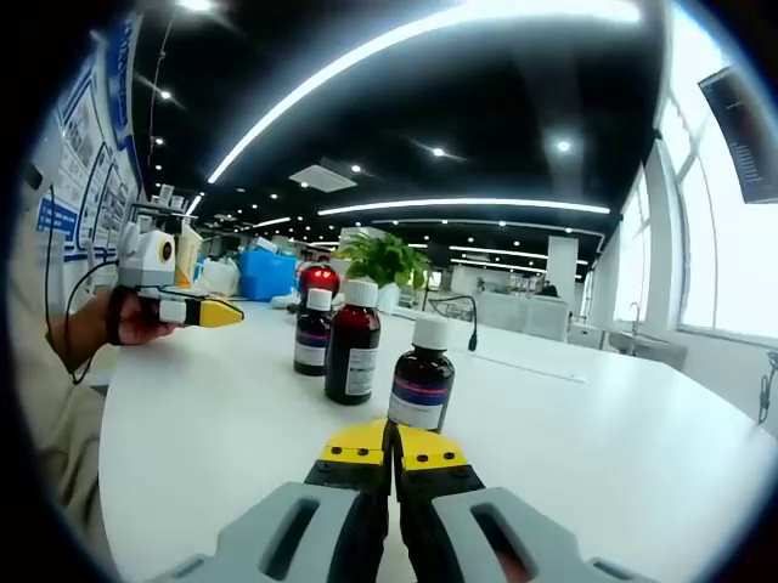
lens-to-small bottle @ (313, 334) distance ... 27 centimetres.
range to the squat bottle @ (422, 374) ... 18 centimetres.
estimated width of the tallest bottle @ (354, 343) ... 5 centimetres.
